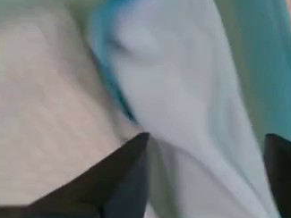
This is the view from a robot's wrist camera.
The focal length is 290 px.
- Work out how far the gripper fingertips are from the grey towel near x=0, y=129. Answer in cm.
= 9.9
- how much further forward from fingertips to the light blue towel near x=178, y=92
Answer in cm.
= 4.4
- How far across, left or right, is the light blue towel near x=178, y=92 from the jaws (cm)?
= 0.9 to the left
